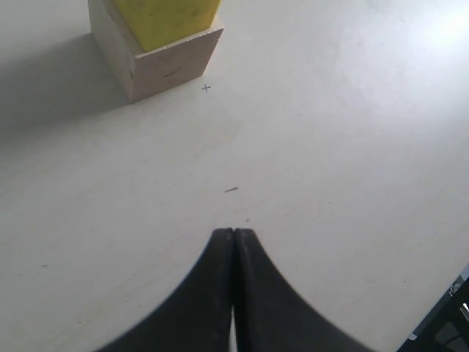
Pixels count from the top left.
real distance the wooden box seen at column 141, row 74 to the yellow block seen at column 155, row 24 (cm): 5.5
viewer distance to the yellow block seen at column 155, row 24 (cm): 24.3
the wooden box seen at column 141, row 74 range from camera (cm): 28.9
